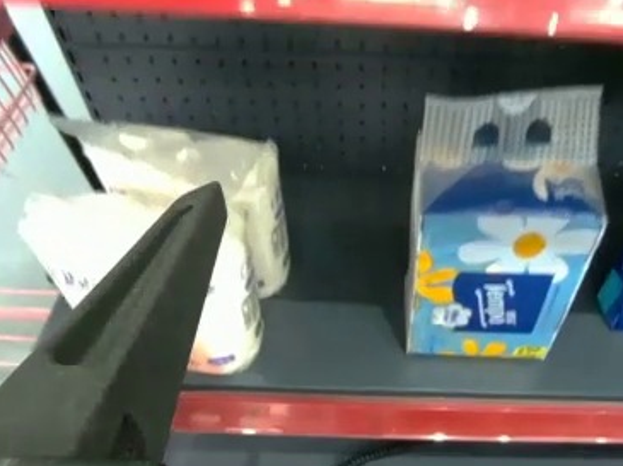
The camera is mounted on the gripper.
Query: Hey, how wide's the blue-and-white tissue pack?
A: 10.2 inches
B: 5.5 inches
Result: B: 5.5 inches
